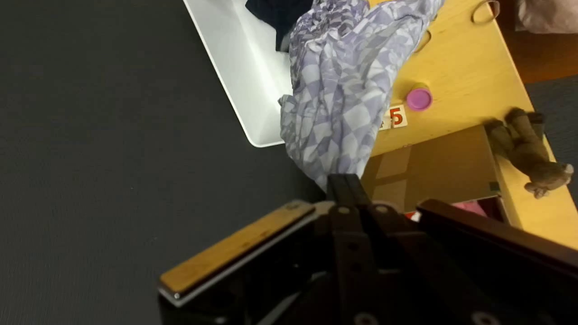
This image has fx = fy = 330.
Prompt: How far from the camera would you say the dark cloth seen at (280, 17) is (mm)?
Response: 695 mm

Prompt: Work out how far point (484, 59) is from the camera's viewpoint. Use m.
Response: 0.66 m

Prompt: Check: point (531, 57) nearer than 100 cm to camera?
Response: Yes

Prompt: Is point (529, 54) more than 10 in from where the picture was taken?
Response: Yes

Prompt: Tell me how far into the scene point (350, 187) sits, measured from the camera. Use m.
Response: 0.15 m

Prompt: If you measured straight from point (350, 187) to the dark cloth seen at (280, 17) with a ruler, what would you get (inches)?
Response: 25 in

